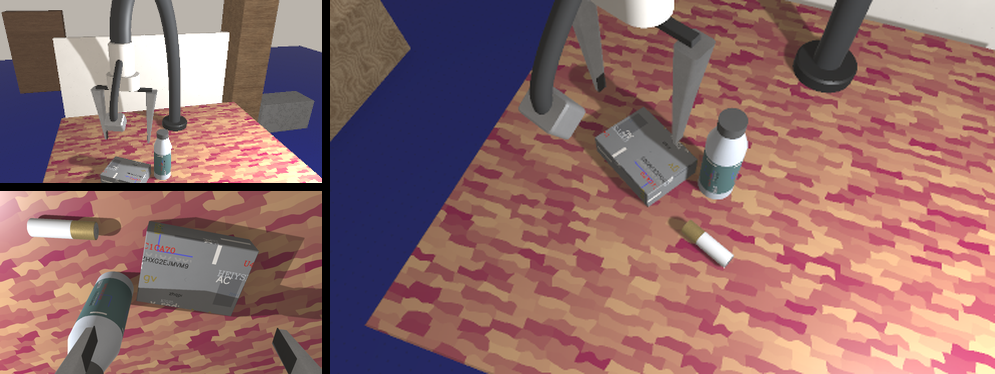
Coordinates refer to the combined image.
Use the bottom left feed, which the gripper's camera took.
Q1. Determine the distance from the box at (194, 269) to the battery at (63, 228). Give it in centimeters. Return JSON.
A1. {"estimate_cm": 13.3}

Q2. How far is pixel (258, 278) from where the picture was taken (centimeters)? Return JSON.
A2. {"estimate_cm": 26.4}

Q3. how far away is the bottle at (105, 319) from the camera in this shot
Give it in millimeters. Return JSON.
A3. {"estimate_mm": 198}

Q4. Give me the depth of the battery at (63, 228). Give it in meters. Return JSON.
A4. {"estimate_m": 0.221}

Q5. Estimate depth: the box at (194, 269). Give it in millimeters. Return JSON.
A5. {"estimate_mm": 224}

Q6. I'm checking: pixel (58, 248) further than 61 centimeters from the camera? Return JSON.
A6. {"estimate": false}

